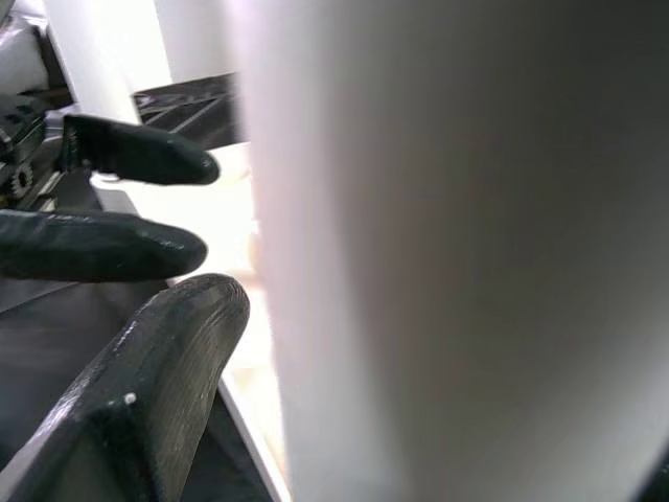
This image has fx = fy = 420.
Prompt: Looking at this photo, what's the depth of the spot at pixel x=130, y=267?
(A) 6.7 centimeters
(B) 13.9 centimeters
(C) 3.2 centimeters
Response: (B) 13.9 centimeters

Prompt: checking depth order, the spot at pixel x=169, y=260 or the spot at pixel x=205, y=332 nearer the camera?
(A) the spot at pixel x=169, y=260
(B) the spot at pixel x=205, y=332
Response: (B) the spot at pixel x=205, y=332

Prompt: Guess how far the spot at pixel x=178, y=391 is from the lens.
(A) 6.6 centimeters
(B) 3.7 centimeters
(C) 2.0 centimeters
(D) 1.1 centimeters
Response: (A) 6.6 centimeters

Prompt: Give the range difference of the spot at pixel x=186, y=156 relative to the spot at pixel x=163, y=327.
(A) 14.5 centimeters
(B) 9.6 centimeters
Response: (A) 14.5 centimeters

